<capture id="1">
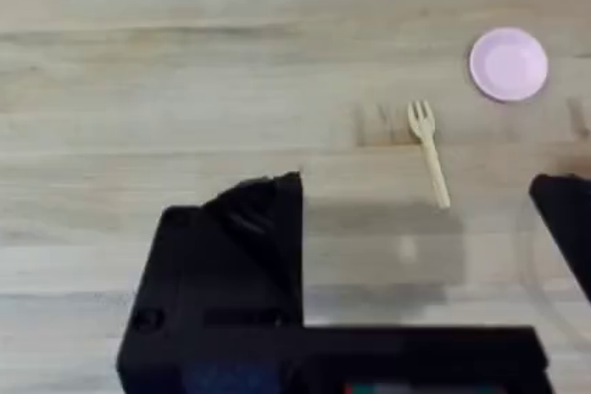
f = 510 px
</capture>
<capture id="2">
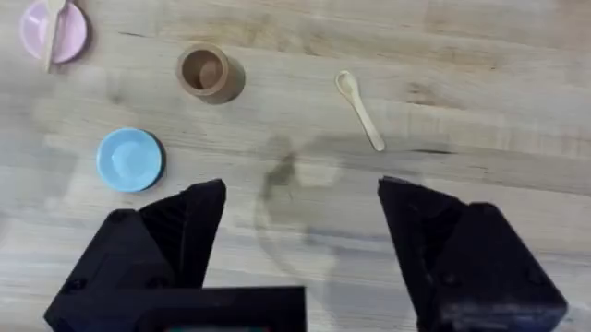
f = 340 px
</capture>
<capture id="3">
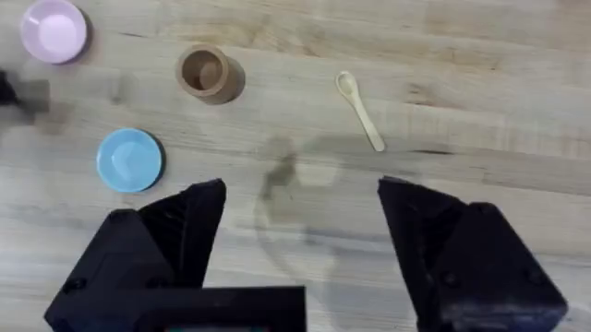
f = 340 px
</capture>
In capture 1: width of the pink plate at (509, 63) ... 8.1 cm
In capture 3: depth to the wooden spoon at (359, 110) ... 42.4 cm
